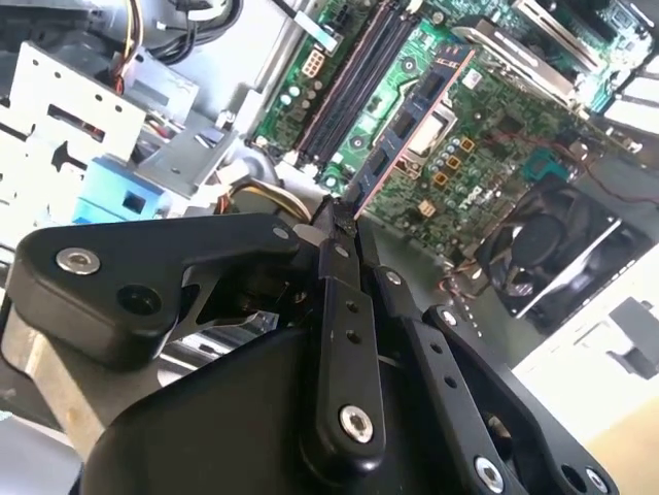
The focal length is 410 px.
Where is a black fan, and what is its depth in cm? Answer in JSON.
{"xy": [561, 244], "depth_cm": 27.9}
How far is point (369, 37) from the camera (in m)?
0.315
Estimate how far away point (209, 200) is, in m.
0.267
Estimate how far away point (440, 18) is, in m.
0.315
